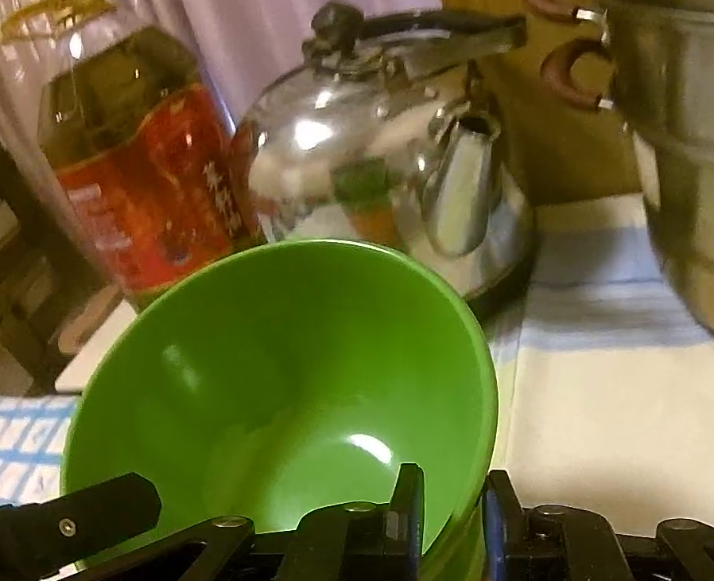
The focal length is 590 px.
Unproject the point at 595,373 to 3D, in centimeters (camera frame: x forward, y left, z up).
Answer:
(36.7, -15.6, -5.4)

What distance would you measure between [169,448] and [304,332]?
66 millimetres

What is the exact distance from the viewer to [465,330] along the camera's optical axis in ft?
0.530

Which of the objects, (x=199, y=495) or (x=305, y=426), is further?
(x=305, y=426)

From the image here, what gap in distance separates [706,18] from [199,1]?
148.0 centimetres

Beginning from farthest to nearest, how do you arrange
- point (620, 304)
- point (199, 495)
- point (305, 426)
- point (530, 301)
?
1. point (530, 301)
2. point (620, 304)
3. point (305, 426)
4. point (199, 495)

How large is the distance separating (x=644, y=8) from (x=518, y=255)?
22.8 cm

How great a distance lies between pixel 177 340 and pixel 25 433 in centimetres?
116.0

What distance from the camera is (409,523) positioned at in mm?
98

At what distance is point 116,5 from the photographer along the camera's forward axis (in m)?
0.440

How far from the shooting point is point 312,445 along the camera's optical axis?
22.1 cm

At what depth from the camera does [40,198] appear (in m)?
2.077

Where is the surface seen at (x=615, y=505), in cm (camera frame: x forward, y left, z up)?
(28.5, -13.8, -11.6)

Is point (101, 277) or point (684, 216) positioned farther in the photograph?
point (101, 277)

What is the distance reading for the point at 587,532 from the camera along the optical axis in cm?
8.2

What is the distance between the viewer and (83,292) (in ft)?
7.331

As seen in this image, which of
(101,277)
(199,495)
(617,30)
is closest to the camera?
(199,495)

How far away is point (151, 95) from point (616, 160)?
40.8 centimetres

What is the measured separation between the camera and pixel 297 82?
17.50 inches

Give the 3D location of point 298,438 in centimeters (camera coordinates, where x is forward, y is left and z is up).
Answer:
(22.3, 2.3, -5.6)

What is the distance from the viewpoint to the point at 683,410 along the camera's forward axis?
0.314 meters

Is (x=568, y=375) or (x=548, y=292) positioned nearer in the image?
(x=568, y=375)

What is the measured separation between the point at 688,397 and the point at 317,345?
0.798ft
